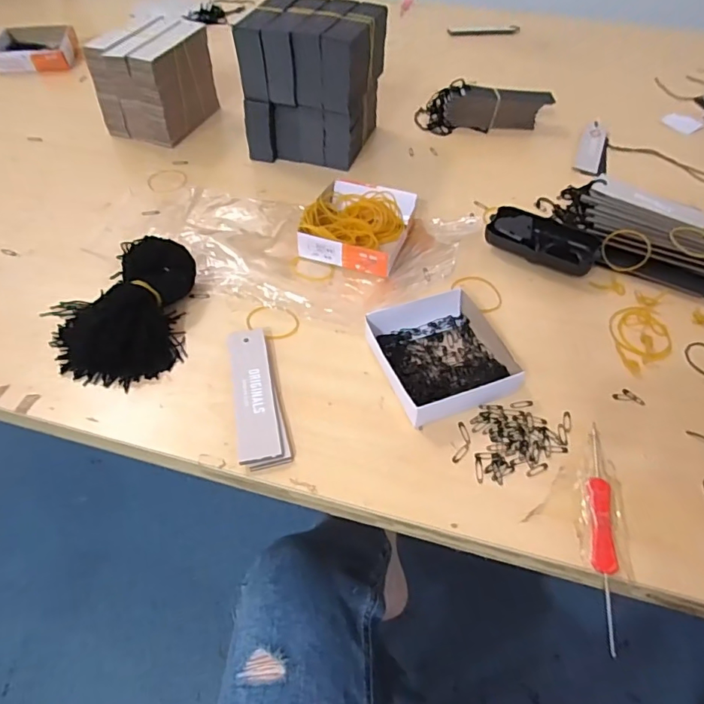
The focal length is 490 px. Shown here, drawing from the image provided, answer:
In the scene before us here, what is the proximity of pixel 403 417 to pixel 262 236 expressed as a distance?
0.265m

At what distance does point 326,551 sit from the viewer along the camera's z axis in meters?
0.487

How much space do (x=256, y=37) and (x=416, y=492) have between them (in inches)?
19.24

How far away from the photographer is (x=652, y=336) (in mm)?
446

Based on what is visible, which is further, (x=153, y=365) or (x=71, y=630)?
(x=71, y=630)

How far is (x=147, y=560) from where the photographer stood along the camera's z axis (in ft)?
3.307

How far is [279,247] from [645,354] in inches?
14.17

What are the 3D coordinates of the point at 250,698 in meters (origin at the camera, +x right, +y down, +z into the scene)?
(-0.079, 0.269, 0.384)

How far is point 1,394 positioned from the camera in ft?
1.321

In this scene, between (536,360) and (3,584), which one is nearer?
(536,360)

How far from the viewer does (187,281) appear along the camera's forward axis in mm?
461

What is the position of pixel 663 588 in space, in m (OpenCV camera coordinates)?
(0.199, 0.151, 0.314)

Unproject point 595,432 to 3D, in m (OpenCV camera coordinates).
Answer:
(0.190, 0.063, 0.384)

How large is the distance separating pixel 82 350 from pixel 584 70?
0.878 metres

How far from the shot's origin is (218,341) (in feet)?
1.441

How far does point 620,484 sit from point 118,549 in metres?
0.986

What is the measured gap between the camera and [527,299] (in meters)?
0.480

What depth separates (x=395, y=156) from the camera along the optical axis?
64.7 centimetres

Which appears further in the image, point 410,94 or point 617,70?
point 617,70

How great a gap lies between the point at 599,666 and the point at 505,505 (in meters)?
0.796

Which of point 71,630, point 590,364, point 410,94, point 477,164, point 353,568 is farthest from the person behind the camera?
point 71,630

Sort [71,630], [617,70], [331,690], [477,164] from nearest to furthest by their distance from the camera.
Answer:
[331,690] → [477,164] → [617,70] → [71,630]

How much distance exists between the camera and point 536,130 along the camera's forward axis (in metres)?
0.698
